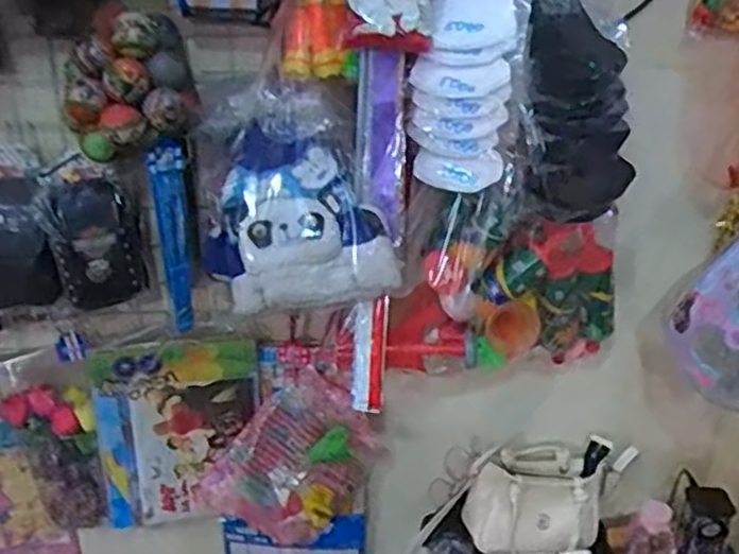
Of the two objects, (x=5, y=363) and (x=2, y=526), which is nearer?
(x=5, y=363)

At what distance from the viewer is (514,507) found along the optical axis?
1210 millimetres

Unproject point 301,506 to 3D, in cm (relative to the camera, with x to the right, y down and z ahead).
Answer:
(-11.1, 37.3, 120.3)

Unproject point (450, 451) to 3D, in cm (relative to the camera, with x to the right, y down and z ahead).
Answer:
(14.1, 30.2, 128.3)

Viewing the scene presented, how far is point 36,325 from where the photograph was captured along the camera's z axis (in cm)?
111.4

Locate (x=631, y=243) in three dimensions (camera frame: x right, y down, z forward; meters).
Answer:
(0.393, -0.050, 1.113)

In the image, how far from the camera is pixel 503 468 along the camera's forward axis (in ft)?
4.00

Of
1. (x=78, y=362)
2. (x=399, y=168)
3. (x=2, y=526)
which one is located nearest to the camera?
(x=399, y=168)

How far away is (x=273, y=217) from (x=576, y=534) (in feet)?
2.46

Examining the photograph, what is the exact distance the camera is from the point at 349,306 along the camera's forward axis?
0.97m

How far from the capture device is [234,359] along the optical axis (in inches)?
44.70

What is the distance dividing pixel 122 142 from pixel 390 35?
343 millimetres

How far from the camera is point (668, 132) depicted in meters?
1.05

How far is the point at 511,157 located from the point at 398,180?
14.8 centimetres

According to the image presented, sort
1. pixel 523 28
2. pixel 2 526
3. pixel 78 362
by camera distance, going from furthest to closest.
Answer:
pixel 2 526 > pixel 78 362 > pixel 523 28

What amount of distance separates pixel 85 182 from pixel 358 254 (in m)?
0.36

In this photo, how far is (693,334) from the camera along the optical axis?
0.97 m

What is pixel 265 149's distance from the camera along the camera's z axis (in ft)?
3.09

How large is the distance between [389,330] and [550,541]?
1.620 ft

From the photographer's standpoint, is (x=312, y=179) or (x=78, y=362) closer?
(x=312, y=179)

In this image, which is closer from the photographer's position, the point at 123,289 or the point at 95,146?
the point at 95,146

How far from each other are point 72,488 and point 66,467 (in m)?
0.04

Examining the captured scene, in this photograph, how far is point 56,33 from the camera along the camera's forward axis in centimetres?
95.4
